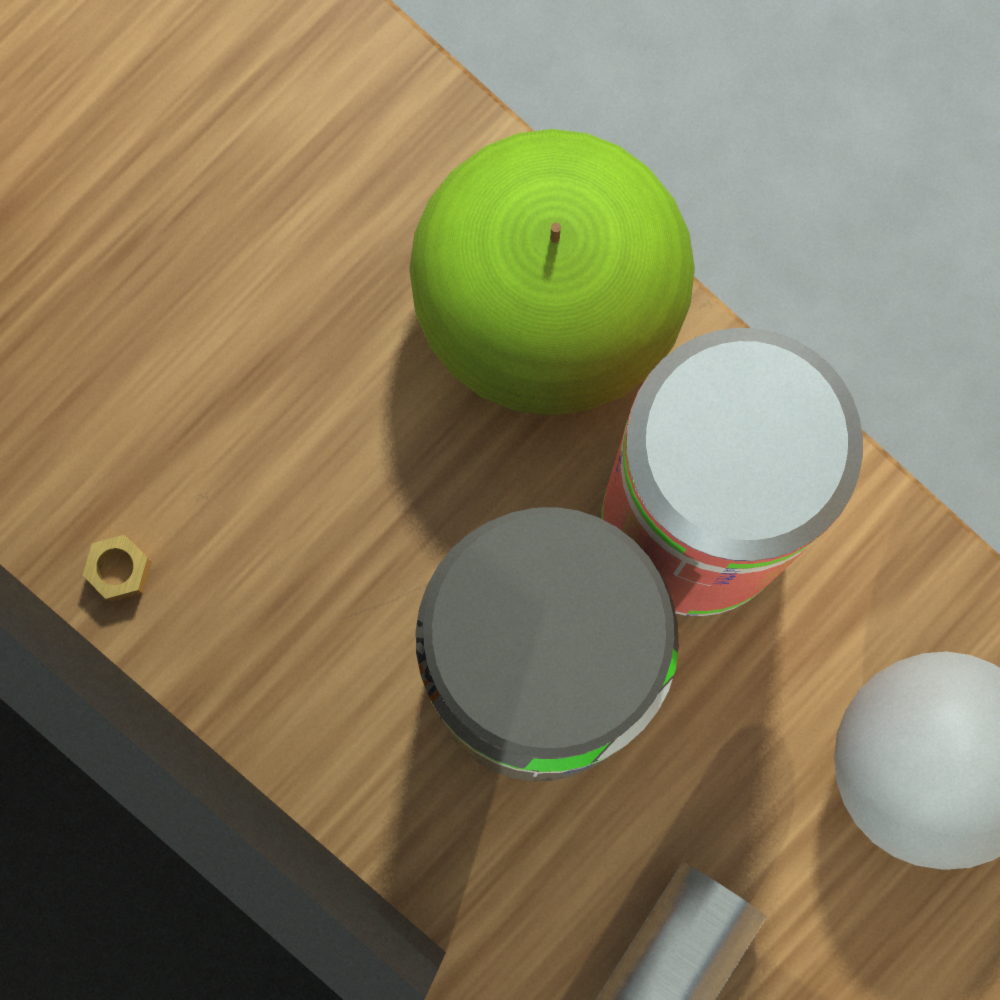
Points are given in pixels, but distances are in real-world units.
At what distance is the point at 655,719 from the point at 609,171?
153mm

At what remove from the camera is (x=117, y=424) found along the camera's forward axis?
626 mm

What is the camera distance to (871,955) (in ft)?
1.981

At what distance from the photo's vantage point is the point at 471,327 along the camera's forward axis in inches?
22.43

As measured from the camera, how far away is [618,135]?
1.426 meters

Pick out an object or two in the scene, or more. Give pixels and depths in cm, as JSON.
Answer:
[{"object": "ball", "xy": [925, 760], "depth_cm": 55.7}, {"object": "nut", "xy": [99, 558], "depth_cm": 61.3}]

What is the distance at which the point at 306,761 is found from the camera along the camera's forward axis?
0.612 meters

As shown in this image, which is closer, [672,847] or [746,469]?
[746,469]

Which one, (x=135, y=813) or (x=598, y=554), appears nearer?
(x=135, y=813)

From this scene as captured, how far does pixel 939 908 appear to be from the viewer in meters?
0.606

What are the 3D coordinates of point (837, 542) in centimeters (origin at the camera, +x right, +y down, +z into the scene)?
(9.5, 1.2, 62.1)

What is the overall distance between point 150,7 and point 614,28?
2.718ft

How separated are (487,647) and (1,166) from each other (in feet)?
0.794

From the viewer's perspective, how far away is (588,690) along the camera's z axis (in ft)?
1.602

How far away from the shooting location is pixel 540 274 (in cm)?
56.1

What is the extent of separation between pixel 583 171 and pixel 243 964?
0.763 feet

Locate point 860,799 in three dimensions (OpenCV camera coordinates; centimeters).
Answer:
(9.3, 7.8, 57.1)

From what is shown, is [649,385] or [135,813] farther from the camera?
[649,385]
